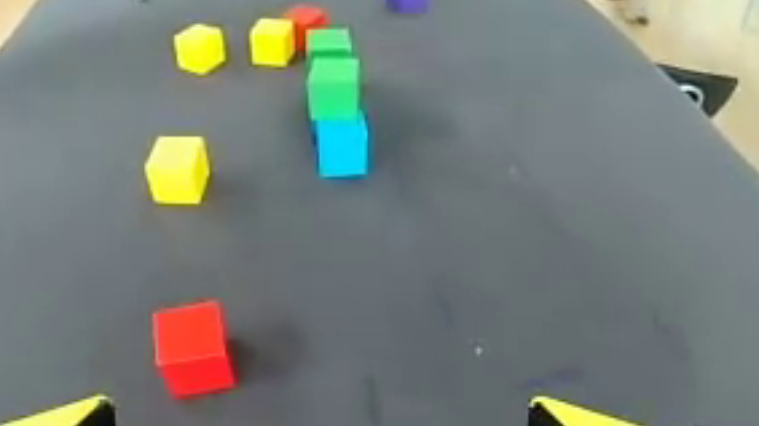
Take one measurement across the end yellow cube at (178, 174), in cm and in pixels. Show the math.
Actual size ≈ 4.1 cm
Edges: (178, 137), (178, 204)
Size in the image = 204 - 137 = 67 px
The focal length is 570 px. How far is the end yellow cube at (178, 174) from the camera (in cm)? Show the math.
Distance from the camera = focal length * actual size / size in the image = 570 * 4.1 / 67 = 34.9 cm
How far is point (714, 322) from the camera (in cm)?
26.8
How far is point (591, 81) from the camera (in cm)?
45.9
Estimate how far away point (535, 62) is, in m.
0.481
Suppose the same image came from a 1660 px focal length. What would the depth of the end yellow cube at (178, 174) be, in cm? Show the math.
Distance from the camera = focal length * actual size / size in the image = 1660 * 4.1 / 67 = 101.6 cm
